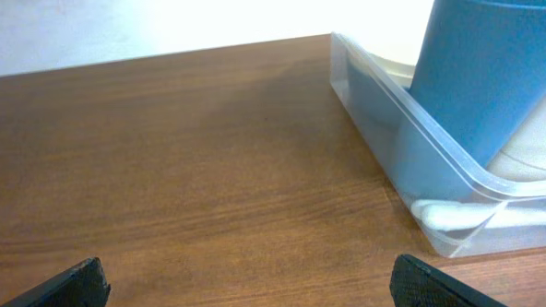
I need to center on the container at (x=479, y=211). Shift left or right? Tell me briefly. That's right.
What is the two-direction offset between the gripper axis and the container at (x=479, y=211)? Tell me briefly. Move 14.5cm to the right and 3.7cm down.
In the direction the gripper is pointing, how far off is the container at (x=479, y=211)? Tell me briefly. 8.6cm along the approach axis.
